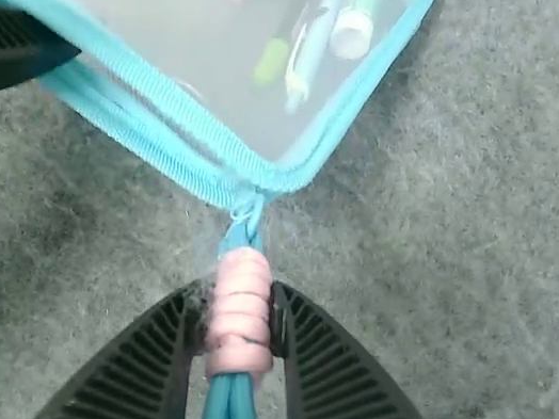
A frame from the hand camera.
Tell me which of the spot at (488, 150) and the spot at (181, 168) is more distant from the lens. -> When the spot at (488, 150) and the spot at (181, 168) are compared by camera distance, the farther is the spot at (488, 150).
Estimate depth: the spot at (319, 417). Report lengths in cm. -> The z-distance from the camera to the spot at (319, 417) is 8.7 centimetres.
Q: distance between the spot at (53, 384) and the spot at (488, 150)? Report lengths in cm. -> The straight-line distance between the spot at (53, 384) and the spot at (488, 150) is 27.5 centimetres.
